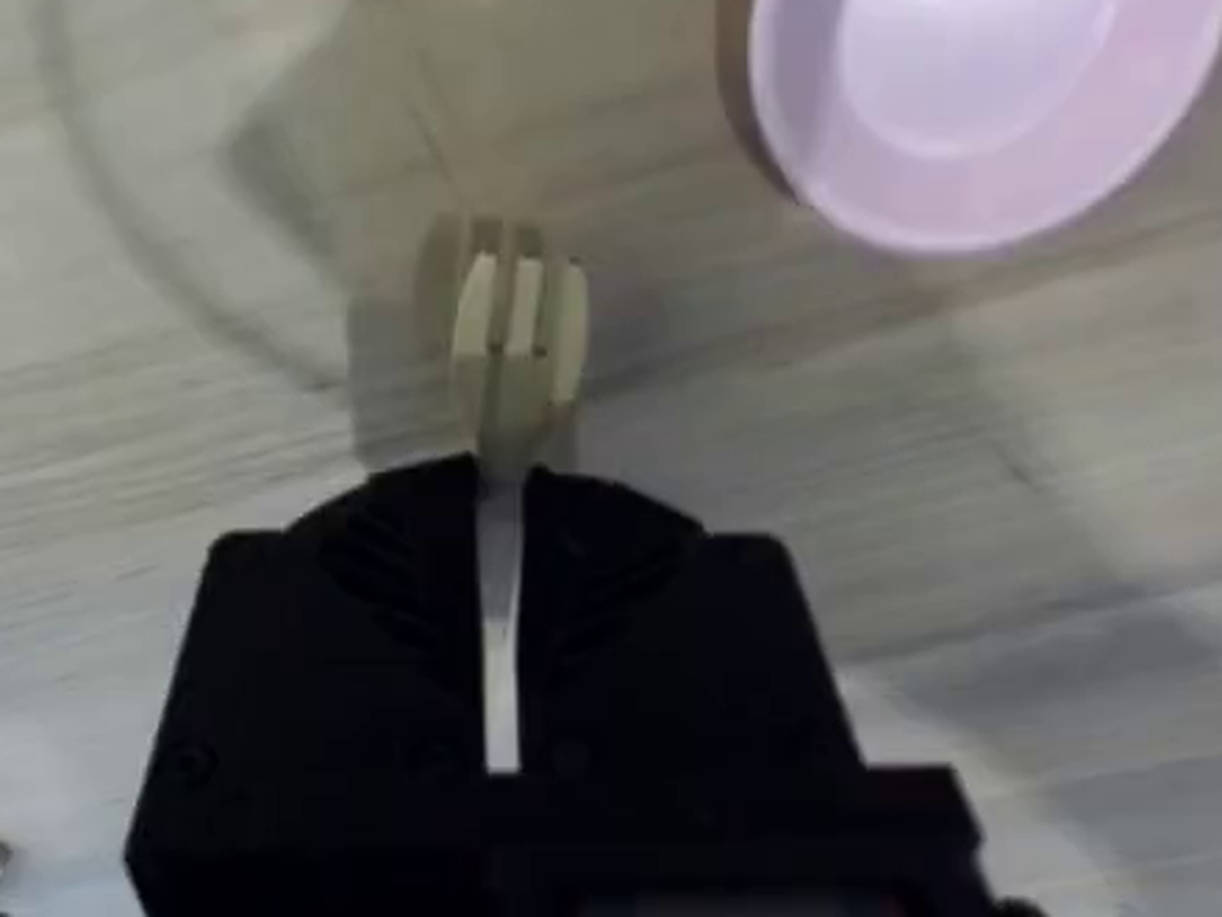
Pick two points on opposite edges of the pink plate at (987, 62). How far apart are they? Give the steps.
Physical size ≈ 7.9 cm
Edge pixels: (748, 84), (1203, 84)
Apparent size = 1203 - 748 = 455 px
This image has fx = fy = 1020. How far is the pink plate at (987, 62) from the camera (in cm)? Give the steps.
Distance from the camera = focal length × physical size / apparent size = 1020 × 7.9 / 455 = 17.7 cm
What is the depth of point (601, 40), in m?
0.185
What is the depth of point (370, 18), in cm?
18.4
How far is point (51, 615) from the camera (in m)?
0.253
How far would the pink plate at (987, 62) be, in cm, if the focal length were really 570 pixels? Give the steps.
Distance from the camera = focal length × physical size / apparent size = 570 × 7.9 / 455 = 9.9 cm
